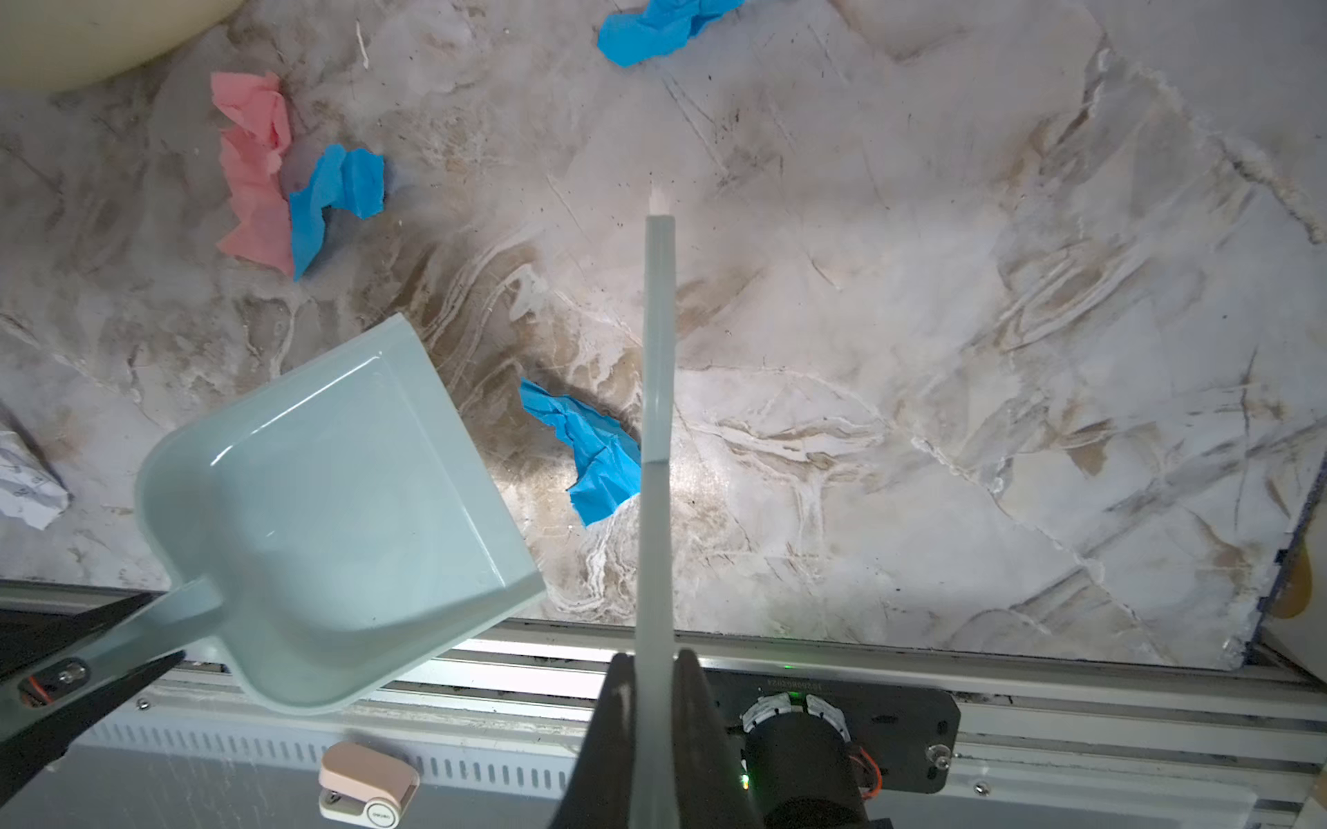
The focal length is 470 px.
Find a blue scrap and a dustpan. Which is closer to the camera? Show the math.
Blue scrap: at (605, 450), depth: about 25.8 cm
Dustpan: at (329, 530), depth: about 20.5 cm
Compare the depths: 20.5 < 25.8
Closer to the camera: dustpan
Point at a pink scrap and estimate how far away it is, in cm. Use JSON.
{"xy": [246, 96], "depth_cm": 22.3}
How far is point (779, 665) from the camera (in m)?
0.298
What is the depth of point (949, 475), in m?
0.255
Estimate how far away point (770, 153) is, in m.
0.224
